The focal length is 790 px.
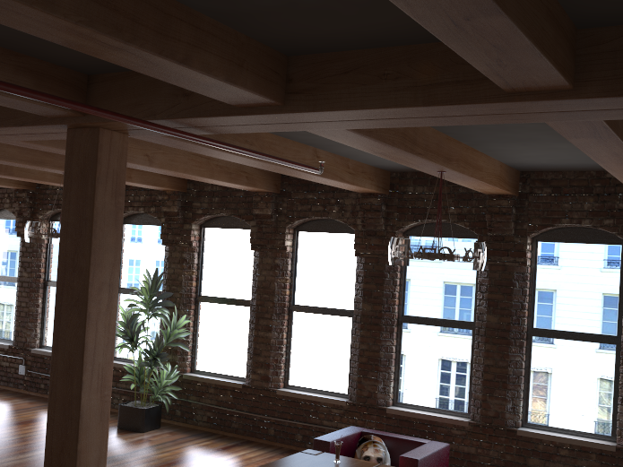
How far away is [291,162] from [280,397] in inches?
180

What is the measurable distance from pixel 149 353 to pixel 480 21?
26.5 feet

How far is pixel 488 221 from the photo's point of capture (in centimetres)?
853

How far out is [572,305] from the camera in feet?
27.7

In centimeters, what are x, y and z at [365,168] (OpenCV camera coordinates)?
(58, -70, 863)

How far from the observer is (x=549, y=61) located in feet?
10.2

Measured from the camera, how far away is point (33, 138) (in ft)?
19.0

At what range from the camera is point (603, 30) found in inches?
138

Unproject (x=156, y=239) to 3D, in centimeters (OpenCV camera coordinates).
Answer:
(-220, 9, 1114)

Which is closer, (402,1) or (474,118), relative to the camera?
(402,1)

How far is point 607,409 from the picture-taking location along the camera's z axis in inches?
322

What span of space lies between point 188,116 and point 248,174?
4730 millimetres

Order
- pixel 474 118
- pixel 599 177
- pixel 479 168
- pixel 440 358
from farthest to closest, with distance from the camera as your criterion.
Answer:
pixel 440 358, pixel 599 177, pixel 479 168, pixel 474 118

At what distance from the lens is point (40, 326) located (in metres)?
12.1

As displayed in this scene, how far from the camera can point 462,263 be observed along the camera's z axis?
6.37 metres

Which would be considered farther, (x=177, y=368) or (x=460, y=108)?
(x=177, y=368)

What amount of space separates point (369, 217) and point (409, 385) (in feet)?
6.53

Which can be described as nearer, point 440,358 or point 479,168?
point 479,168

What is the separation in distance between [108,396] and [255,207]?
16.1ft

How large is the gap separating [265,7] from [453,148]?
3480mm

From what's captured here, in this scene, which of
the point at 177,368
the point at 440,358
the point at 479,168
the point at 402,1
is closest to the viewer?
the point at 402,1

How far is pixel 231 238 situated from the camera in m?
10.5

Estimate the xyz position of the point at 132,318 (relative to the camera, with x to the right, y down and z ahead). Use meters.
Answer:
(-2.26, 1.07, 9.87)
